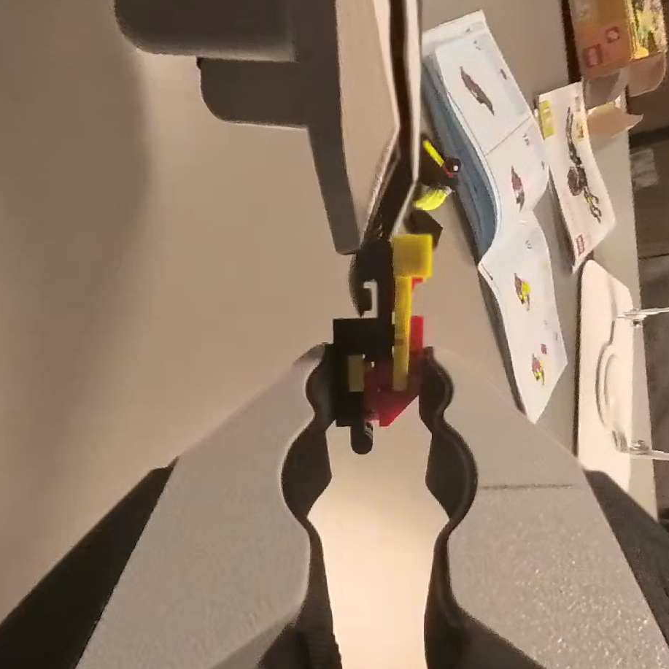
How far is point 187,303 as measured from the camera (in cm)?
22.0

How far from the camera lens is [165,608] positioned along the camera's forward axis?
2.79 inches

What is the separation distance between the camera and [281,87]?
165 millimetres

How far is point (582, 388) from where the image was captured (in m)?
0.506

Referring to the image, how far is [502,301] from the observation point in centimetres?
38.7

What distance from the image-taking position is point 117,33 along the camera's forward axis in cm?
21.1

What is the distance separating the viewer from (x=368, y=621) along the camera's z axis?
0.276 meters

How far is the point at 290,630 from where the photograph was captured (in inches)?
2.63

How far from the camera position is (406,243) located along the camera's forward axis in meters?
0.122
